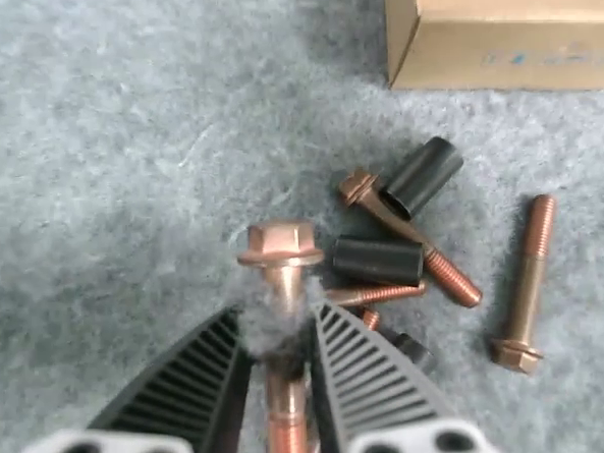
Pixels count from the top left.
nearer to lens (point 50,210 / point 449,451): point 449,451
point 421,145 range from camera: 20.6 cm
distance from camera to point 218,209: 20.0 cm
point 306,122 distance from lens: 20.8 cm
